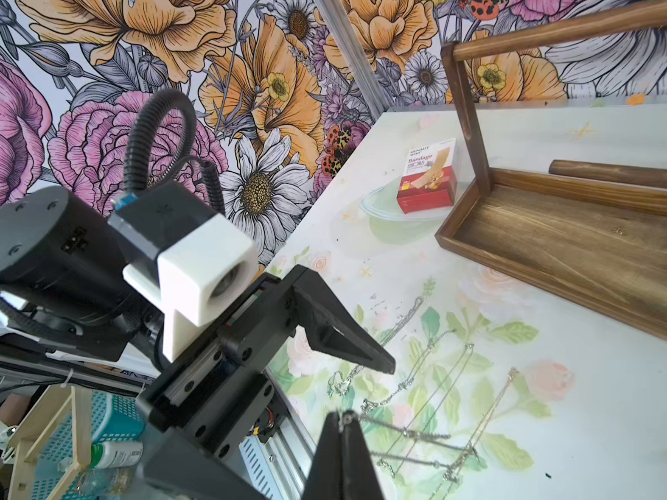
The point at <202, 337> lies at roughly 17 centimeters from the camera.
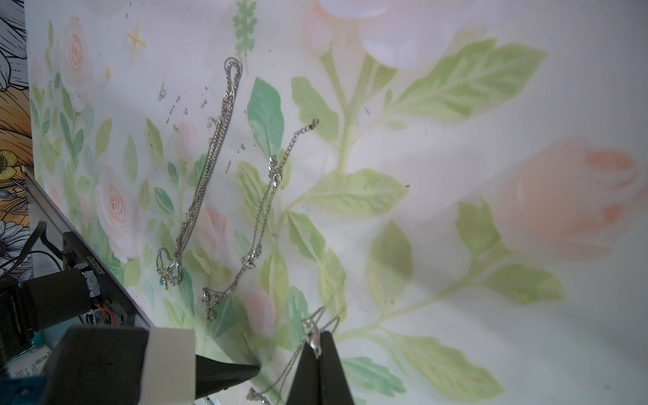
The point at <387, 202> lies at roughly 13 centimeters from the camera.
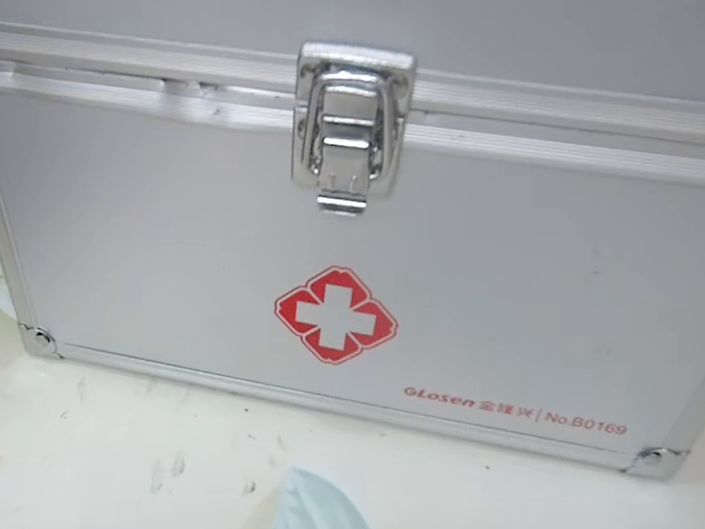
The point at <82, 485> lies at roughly 22 centimeters from the camera.
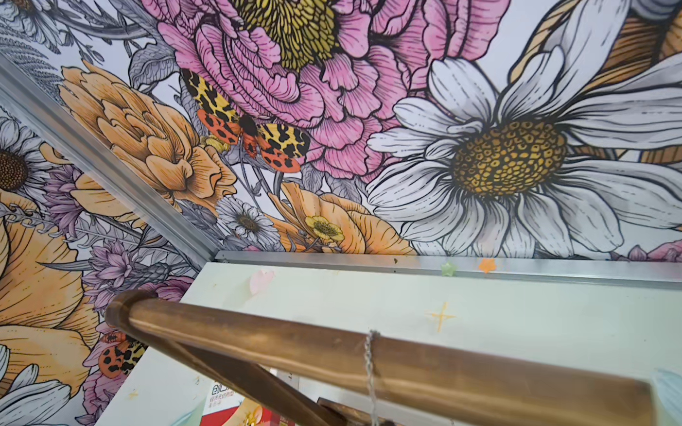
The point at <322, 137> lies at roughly 37 centimeters from the camera.
